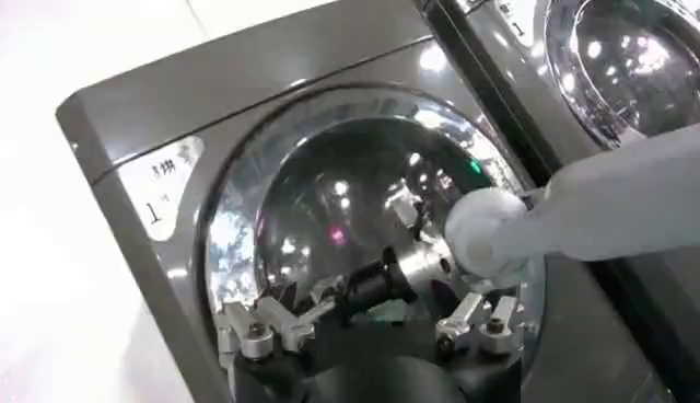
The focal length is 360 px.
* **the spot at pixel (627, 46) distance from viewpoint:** 91.9 centimetres.
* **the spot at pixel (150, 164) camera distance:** 49.6 centimetres.
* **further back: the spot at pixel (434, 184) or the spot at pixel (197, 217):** The spot at pixel (434, 184).
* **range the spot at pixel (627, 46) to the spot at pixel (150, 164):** 113.1 centimetres.
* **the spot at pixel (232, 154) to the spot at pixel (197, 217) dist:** 10.1 centimetres.
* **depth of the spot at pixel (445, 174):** 61.9 centimetres.
